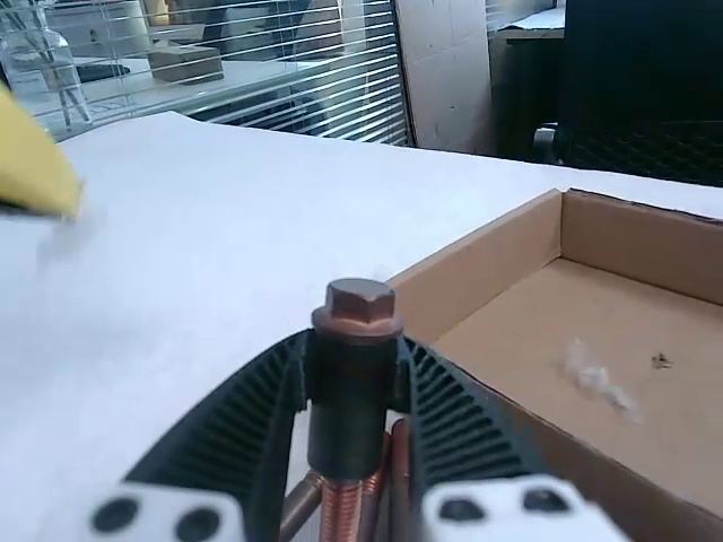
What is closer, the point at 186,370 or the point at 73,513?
the point at 73,513

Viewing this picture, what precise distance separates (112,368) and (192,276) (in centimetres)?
8.4

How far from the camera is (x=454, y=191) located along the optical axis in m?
0.41

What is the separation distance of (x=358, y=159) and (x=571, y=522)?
1.436ft

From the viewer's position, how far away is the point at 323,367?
4.81 inches

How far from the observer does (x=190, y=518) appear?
75mm

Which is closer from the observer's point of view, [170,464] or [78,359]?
[170,464]

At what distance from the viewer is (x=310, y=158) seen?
0.50 m

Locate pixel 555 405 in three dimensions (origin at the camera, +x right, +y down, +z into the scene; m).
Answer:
(0.075, 0.055, 0.208)

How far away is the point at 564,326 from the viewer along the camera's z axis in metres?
0.25

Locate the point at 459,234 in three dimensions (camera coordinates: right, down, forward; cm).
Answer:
(5.9, -2.5, 34.5)

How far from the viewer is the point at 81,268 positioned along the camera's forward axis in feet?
1.08

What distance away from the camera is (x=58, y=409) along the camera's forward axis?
0.723 ft

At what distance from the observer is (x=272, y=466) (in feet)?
0.31

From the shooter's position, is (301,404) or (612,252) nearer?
(301,404)

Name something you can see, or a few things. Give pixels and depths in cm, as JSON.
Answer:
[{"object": "black sleeve", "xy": [348, 408], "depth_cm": 12.2}, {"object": "copper hex-headed bolt", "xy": [359, 306], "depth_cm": 11.9}]

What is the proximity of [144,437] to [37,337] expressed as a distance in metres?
0.11

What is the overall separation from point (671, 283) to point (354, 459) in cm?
21.4
